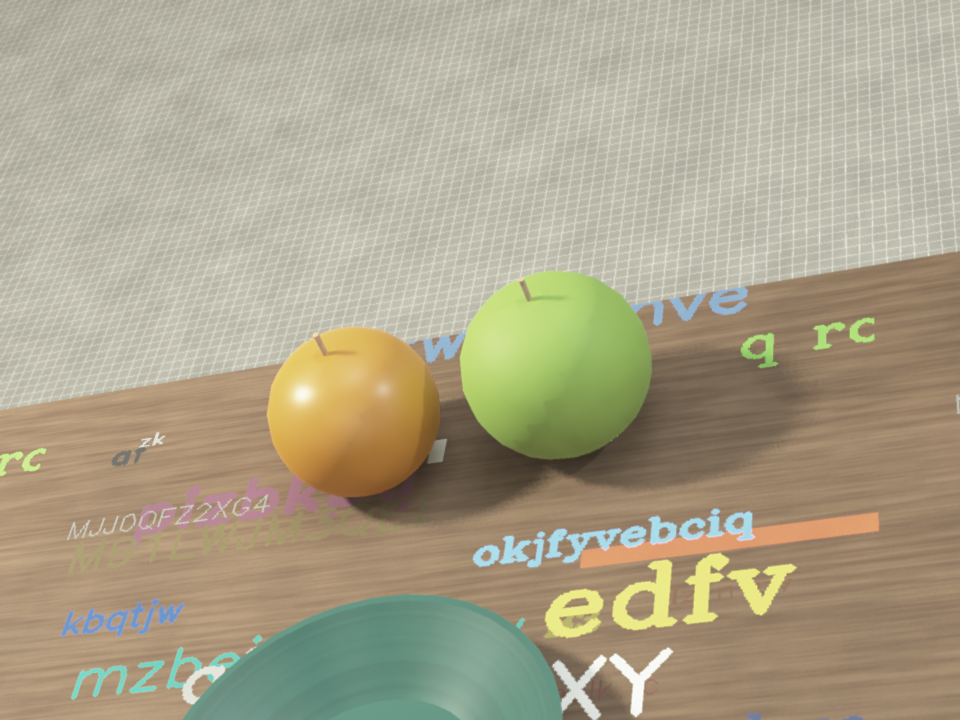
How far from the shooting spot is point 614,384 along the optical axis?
731 millimetres

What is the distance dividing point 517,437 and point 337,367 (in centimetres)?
7.4

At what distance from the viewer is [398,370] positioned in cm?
76.0

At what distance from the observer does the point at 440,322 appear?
1.991 m

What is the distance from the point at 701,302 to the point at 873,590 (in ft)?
0.584

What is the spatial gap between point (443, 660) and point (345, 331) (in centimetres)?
14.5

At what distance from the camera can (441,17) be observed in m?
2.444

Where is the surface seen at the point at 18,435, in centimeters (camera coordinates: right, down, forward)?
(-20.7, 3.4, 89.9)

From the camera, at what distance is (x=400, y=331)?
2.001 meters

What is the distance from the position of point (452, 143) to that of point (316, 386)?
1.493 meters

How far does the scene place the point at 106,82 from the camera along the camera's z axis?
2602 mm

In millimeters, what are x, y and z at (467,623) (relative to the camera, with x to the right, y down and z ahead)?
(-4, 91, 695)

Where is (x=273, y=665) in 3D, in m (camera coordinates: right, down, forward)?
(-0.073, 0.109, 0.712)

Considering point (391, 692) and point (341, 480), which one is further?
point (341, 480)

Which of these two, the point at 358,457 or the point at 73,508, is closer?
the point at 358,457

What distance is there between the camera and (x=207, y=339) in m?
2.099

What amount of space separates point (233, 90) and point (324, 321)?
534 mm

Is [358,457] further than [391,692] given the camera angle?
Yes

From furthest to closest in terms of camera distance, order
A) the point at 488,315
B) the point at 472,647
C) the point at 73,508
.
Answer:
the point at 73,508 → the point at 488,315 → the point at 472,647

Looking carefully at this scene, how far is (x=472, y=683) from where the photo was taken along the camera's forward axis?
0.686 m

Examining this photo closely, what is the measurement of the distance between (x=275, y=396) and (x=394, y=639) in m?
0.115

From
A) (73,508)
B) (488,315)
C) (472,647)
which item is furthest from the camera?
(73,508)

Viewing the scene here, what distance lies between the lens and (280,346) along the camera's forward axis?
2.048 m
